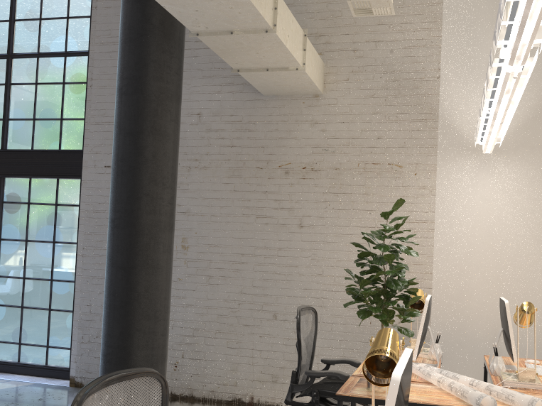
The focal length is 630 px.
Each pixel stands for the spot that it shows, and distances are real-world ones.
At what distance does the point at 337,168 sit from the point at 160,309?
6.99 feet

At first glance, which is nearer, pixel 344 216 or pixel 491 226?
pixel 491 226

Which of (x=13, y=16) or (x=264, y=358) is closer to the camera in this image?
(x=264, y=358)

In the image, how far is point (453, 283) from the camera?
5.54m

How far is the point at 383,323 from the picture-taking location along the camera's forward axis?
11.2 feet

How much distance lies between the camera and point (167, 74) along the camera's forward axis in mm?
5045

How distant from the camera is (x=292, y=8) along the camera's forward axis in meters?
6.19

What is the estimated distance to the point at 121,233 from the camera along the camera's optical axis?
4904mm

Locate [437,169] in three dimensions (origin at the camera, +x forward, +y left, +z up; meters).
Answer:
(5.67, -1.51, 0.30)

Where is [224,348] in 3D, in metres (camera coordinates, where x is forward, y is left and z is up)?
(6.08, 0.45, -1.41)

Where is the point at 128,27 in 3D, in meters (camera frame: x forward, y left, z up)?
(5.05, 1.12, 1.38)

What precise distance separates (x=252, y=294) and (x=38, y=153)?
3.03m

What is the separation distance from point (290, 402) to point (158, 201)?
1.85 m

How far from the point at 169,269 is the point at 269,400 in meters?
1.79

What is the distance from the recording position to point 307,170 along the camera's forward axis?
6005 millimetres

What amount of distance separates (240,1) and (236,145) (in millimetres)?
2434

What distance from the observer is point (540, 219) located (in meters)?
5.39

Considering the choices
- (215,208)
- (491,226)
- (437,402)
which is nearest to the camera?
(437,402)

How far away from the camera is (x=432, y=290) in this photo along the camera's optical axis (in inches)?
220

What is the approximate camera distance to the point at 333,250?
5868mm

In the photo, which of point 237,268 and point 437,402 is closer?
point 437,402

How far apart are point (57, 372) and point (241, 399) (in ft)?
7.27

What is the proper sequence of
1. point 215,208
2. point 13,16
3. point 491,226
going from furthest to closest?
point 13,16
point 215,208
point 491,226
